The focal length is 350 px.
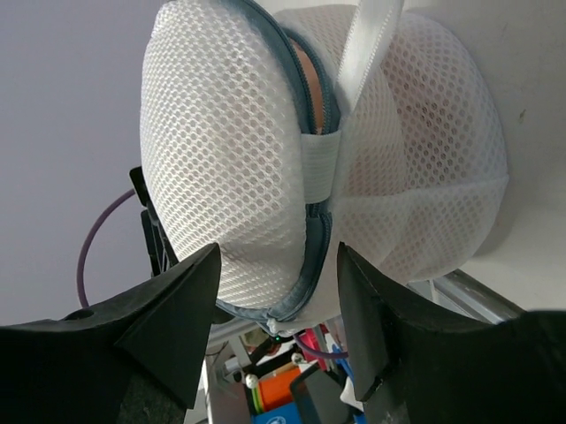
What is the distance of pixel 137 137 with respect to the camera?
651mm

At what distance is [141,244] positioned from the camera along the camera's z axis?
70.1 cm

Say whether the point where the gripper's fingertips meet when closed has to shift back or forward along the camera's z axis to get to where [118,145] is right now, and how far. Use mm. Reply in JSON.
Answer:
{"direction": "forward", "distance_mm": 496}

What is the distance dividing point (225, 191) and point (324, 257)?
0.048 metres

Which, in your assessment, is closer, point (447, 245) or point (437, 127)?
point (437, 127)

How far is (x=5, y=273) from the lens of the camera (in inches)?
25.42

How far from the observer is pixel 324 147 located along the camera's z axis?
0.126 m

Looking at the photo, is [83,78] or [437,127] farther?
[83,78]

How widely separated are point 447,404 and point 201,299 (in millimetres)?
86

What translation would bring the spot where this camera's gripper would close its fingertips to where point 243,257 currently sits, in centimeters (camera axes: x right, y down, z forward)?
(-1.4, 0.2, -0.2)

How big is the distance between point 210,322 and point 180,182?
0.195ft

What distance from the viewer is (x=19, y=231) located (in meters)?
0.636

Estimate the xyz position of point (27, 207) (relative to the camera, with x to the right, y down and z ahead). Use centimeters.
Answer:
(-48.1, -0.6, 63.0)

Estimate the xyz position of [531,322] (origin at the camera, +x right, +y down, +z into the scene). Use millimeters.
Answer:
(24, 11, 35)

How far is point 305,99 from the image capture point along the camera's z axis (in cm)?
12.3

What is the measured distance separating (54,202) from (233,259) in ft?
2.113

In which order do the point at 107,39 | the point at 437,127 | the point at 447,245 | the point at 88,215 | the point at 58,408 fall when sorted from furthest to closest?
the point at 88,215 → the point at 107,39 → the point at 447,245 → the point at 437,127 → the point at 58,408

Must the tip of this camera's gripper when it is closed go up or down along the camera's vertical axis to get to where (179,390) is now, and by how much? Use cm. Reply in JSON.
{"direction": "down", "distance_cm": 3.3}

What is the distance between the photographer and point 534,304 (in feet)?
0.594

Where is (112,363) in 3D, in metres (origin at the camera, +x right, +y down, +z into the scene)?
(-0.032, 0.028, 0.062)

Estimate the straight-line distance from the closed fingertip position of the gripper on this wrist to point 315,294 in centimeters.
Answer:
2.8

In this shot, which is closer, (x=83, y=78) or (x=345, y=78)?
(x=345, y=78)

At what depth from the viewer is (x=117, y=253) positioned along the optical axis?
27.24 inches

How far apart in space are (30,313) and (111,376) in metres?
0.793

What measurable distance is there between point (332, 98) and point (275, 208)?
0.148 feet

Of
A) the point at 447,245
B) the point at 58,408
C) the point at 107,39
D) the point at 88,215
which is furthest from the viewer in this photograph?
the point at 88,215

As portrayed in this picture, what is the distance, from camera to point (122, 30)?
60.2cm
